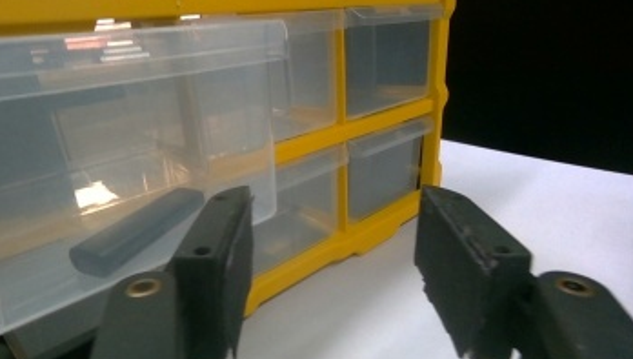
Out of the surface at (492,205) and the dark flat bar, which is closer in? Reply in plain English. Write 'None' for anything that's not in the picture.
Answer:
Of the surface at (492,205) and the dark flat bar, the lower depth value goes to the dark flat bar.
